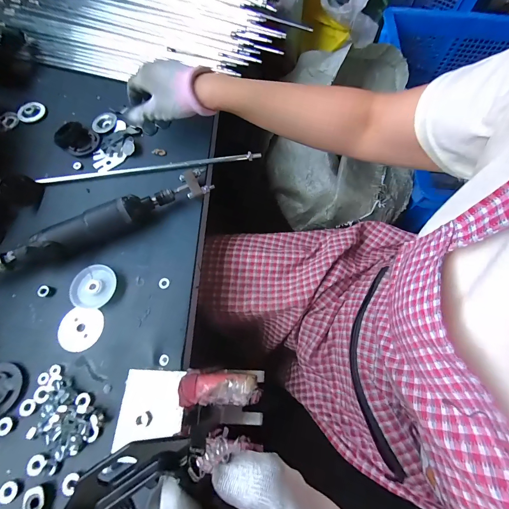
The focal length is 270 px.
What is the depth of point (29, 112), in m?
0.43
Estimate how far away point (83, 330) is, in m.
0.30
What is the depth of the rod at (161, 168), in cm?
39.1
